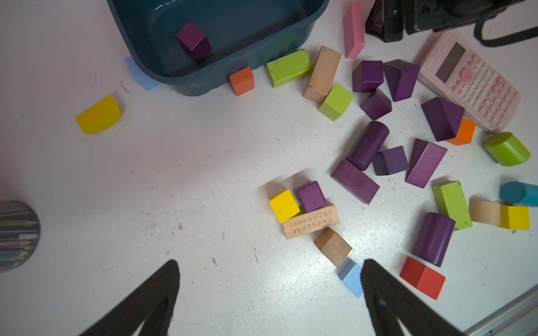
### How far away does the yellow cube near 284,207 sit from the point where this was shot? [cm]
23.0cm

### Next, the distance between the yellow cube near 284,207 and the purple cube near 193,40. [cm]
22.9cm

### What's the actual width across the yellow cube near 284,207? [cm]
2.9cm

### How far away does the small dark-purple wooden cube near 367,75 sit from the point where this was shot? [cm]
24.8cm

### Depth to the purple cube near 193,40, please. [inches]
9.4in

